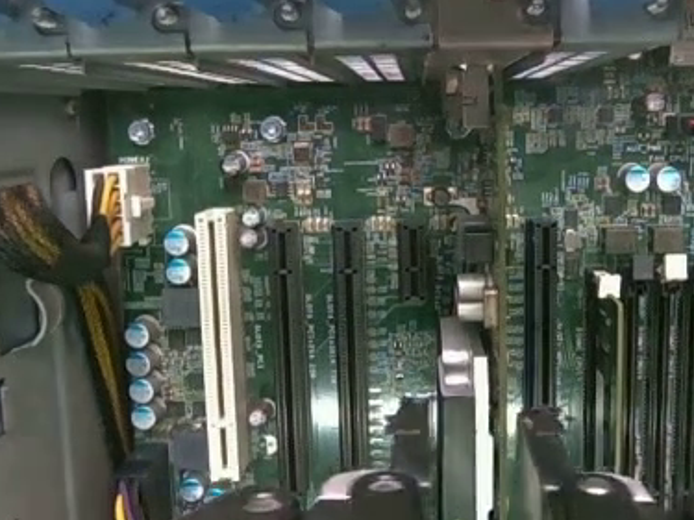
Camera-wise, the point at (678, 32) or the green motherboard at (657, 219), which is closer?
point at (678, 32)
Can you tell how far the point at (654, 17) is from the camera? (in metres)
0.113
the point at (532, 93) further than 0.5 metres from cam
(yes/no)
No
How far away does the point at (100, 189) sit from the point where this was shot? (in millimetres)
214
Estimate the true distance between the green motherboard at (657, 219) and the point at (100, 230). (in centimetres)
16.6
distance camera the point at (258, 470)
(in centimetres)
25.3
